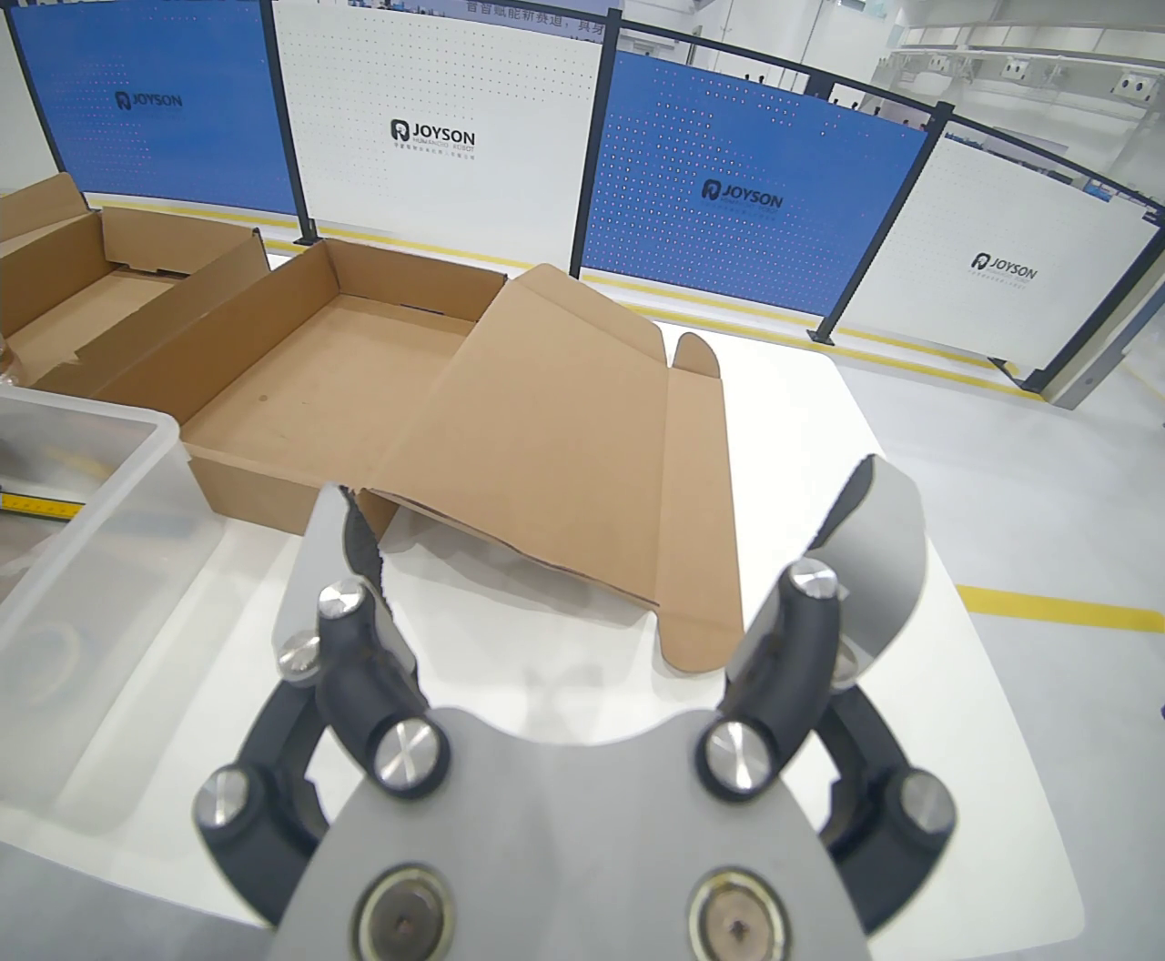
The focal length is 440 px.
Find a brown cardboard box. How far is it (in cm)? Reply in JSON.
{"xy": [528, 411], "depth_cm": 35.1}
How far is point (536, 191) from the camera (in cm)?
215.2
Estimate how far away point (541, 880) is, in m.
0.048
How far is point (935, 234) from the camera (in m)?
2.055
